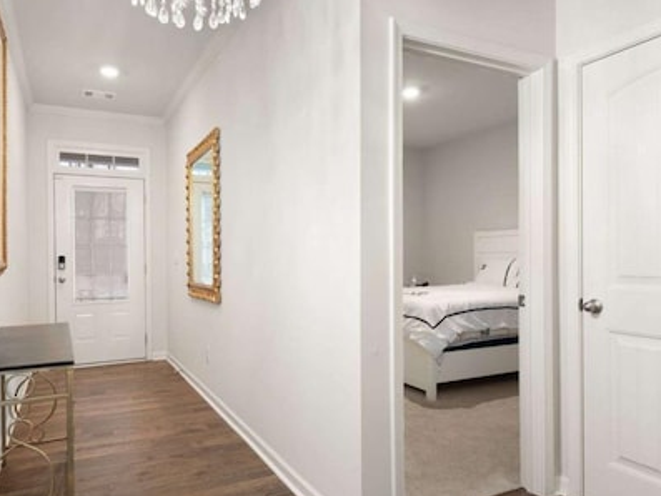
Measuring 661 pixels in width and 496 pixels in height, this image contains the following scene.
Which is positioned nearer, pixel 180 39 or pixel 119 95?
pixel 180 39

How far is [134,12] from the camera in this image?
2.98m

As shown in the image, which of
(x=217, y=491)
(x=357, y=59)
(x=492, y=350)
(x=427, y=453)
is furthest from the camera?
(x=492, y=350)

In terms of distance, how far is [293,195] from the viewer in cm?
241

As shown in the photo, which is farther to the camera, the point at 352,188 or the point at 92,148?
the point at 92,148

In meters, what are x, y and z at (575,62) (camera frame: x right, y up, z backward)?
(1.14, 0.88, -2.34)

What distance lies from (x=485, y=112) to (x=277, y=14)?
4.05 m

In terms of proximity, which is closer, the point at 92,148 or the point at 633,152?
the point at 633,152

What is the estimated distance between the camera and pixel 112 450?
8.89ft

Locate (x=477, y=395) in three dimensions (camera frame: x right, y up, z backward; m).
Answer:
(1.22, -1.25, -4.04)

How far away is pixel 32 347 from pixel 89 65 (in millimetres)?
2727

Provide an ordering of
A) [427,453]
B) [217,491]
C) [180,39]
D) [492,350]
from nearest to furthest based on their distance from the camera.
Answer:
[217,491] < [427,453] < [180,39] < [492,350]

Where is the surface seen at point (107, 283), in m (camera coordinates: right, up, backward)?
(-2.52, -0.40, -4.99)

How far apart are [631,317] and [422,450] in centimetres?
140

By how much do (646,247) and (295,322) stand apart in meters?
1.58

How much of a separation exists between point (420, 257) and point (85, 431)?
5.89 metres

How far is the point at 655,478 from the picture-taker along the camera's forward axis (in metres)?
2.03

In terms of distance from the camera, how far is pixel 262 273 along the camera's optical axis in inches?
109

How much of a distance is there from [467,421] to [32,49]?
4283 mm

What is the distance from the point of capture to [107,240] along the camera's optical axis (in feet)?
16.4

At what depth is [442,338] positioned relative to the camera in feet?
12.8

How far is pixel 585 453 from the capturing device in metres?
2.28

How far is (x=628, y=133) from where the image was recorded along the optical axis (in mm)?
2160
